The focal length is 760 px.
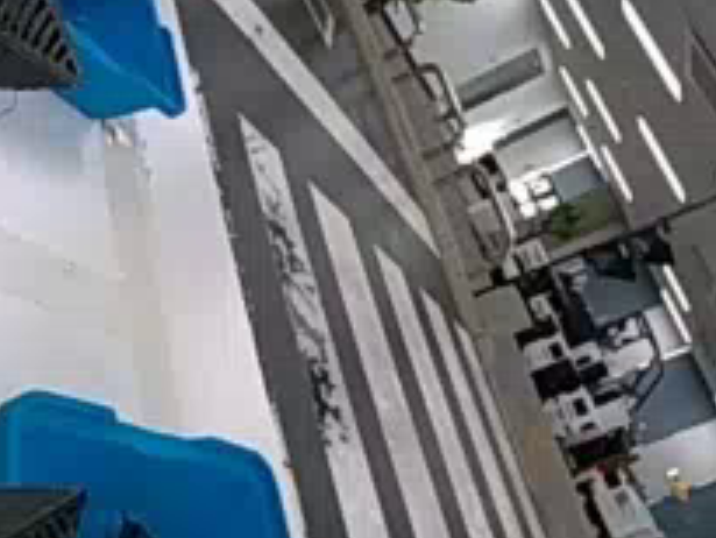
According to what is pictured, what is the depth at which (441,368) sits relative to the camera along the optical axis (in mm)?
5275

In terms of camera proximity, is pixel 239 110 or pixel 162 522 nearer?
pixel 162 522

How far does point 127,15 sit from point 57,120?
166 mm

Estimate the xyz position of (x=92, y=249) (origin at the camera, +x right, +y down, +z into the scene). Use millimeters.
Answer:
(-204, -14, 580)

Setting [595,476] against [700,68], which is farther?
[595,476]

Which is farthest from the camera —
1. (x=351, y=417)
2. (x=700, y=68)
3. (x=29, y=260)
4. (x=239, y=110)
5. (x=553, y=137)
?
(x=553, y=137)

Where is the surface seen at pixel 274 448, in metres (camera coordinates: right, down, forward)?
(-0.079, 0.170, 0.710)

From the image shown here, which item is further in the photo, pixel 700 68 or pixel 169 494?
pixel 700 68

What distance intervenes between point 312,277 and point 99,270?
9.488 ft

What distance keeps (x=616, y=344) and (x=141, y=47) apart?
9948 millimetres

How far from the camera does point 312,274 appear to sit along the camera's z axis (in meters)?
3.503

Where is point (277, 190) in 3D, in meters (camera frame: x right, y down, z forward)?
(-0.372, -0.361, 3.513)

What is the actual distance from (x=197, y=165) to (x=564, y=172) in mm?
7758

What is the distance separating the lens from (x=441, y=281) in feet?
22.510

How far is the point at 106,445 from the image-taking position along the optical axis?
39.7cm

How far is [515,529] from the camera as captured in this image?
5211 mm

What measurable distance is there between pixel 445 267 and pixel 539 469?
2.103 meters

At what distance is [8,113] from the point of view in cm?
55.9

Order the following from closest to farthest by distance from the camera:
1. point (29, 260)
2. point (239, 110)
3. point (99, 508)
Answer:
point (99, 508) → point (29, 260) → point (239, 110)

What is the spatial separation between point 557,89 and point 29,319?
321.88 inches

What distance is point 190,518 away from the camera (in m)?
0.502

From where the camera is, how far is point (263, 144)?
3657 millimetres

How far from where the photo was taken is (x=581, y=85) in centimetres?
798.3
